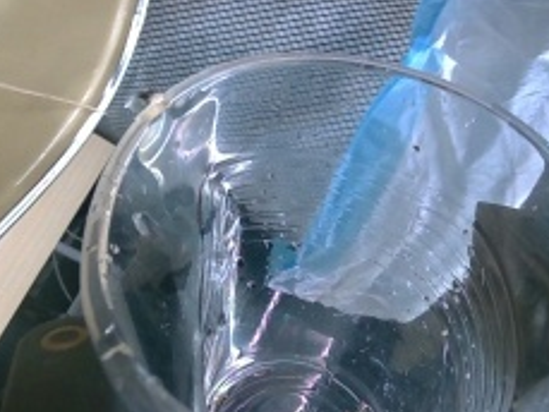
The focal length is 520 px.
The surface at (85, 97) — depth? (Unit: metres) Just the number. 0.126
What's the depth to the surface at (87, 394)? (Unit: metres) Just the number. 0.061
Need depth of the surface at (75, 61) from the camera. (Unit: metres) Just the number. 0.125
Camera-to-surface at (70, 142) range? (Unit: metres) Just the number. 0.123
